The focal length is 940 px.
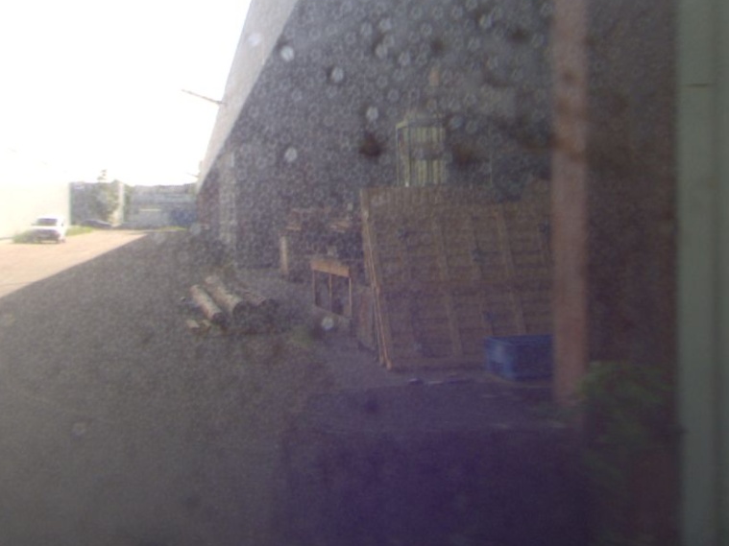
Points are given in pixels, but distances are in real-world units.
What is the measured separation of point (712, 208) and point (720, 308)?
1.15ft

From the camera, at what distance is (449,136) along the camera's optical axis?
467 inches

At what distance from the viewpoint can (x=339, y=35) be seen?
21.0 m

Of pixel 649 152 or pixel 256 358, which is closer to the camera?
pixel 649 152

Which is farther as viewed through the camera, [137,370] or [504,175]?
[504,175]

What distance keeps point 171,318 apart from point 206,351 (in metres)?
3.60

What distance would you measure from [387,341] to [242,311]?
325 centimetres

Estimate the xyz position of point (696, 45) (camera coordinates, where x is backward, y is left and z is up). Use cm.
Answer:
(-344, -118, 78)

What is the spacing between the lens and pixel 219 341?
1118 centimetres

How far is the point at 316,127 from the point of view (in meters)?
41.6

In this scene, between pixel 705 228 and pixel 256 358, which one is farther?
pixel 256 358

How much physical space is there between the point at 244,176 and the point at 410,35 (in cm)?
924

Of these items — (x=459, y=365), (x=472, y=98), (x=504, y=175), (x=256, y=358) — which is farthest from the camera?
(x=504, y=175)

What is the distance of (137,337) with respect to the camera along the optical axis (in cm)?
1162

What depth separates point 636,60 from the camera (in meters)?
3.52

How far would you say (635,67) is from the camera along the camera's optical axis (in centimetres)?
352

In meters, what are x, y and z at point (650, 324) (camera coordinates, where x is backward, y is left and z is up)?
(-3.59, -1.05, -0.18)

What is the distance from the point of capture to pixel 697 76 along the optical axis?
3.44 meters

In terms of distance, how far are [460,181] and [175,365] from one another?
4440 mm

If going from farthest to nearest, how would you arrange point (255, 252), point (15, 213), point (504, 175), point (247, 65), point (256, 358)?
point (15, 213) → point (255, 252) → point (247, 65) → point (504, 175) → point (256, 358)

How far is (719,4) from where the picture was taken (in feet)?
11.4

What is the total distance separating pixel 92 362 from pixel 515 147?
220 inches

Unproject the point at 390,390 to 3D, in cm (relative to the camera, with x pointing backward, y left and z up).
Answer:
(-777, -19, -91)
